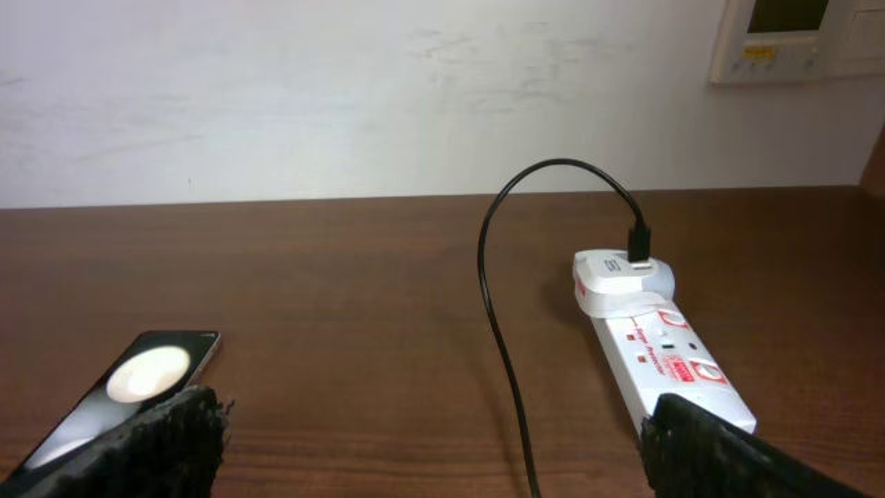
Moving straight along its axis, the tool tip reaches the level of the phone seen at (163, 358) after 0.209 m.
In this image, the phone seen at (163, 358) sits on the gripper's left.
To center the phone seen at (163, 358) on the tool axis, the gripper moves 0.217 m left and 0.153 m down.
